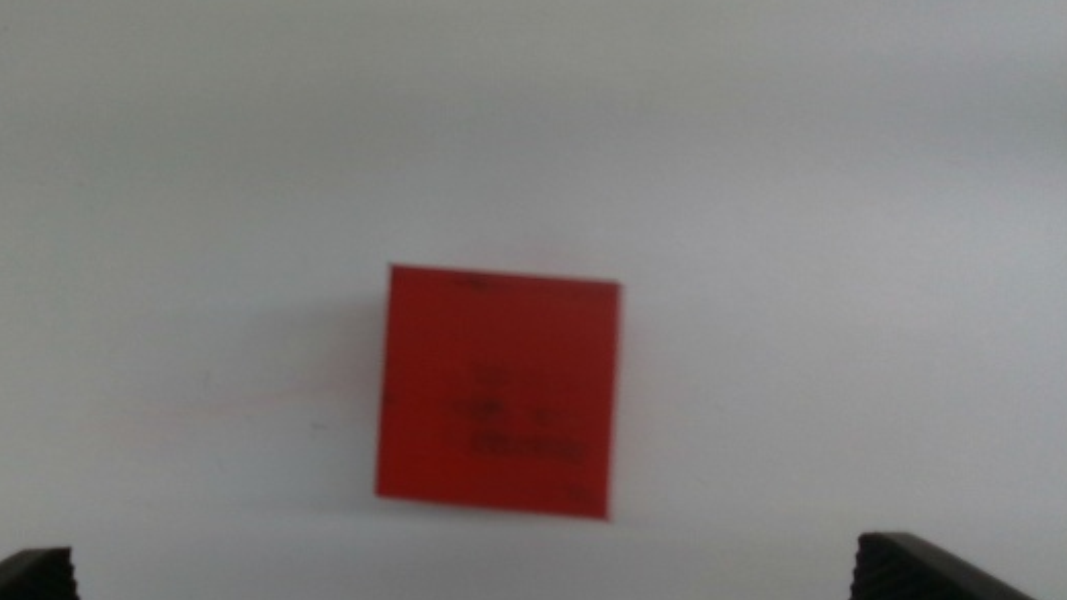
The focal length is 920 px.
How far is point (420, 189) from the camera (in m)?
0.252
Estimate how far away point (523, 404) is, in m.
0.196
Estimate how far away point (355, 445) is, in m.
0.252
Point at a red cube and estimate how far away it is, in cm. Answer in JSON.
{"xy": [500, 392], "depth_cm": 19.6}
